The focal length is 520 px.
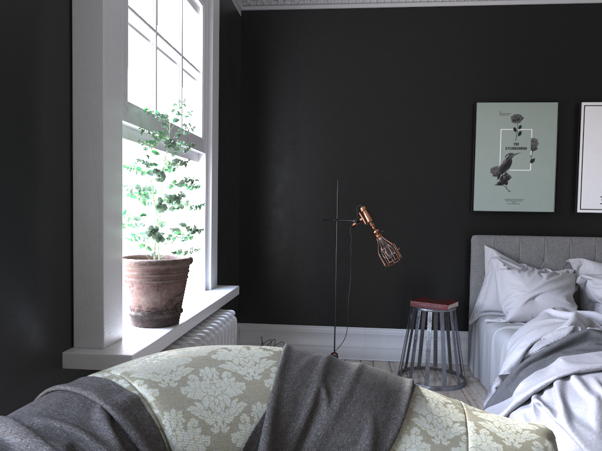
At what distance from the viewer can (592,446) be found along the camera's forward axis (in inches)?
95.4

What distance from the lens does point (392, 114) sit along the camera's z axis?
5.18 metres

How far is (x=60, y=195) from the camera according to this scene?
6.82 feet

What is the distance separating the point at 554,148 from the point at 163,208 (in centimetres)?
405

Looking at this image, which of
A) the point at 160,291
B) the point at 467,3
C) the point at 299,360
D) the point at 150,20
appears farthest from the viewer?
the point at 467,3

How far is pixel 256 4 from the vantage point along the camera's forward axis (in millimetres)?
5241

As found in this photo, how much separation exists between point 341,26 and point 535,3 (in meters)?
1.85

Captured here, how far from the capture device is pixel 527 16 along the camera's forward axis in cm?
502

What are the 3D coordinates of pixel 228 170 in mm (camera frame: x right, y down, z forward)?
(-677, -620, 4899)

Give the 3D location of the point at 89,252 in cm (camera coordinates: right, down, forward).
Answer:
(-88, 7, 216)

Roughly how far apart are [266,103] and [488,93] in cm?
219

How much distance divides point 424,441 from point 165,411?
624 mm

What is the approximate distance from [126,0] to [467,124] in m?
3.65

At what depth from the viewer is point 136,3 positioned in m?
2.56

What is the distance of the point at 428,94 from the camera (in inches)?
202

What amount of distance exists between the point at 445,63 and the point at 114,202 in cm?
394

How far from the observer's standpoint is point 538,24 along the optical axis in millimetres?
5012

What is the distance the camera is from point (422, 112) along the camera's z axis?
5153mm

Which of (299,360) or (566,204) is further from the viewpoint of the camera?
(566,204)

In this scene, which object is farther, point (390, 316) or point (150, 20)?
point (390, 316)

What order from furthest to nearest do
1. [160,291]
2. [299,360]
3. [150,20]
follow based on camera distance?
1. [150,20]
2. [160,291]
3. [299,360]

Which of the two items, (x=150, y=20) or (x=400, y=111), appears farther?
(x=400, y=111)

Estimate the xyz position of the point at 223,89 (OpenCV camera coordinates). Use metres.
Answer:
(-0.69, -1.30, 4.64)
